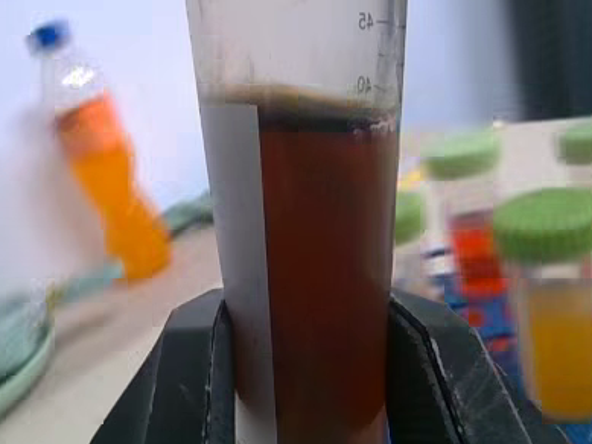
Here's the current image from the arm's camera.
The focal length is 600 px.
How far off is the tube near (315, 347) from whoever took this picture? Give it in cm. Roughly is fine. Return JSON. Answer: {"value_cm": 8}
What's the depth of the surface at (324, 55) in this frame? Give it in cm. Roughly is fine. Return JSON. Answer: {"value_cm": 7}
Tell me if the surface at (324, 58) is beyond 20 centimetres from the camera. Return JSON. Answer: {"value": false}
How far from the camera would you say the surface at (302, 285) is? Give it in cm. Roughly is fine. Return JSON. Answer: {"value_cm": 8}
I need to know if the surface at (273, 356) is closer than 20 centimetres to the camera. Return JSON. Answer: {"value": true}
What is the depth value of the surface at (346, 364)? Give it in cm. Roughly is fine. Return JSON. Answer: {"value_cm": 8}
I need to know if the surface at (248, 339) is closer than 11 centimetres to the camera. Return JSON. Answer: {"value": true}
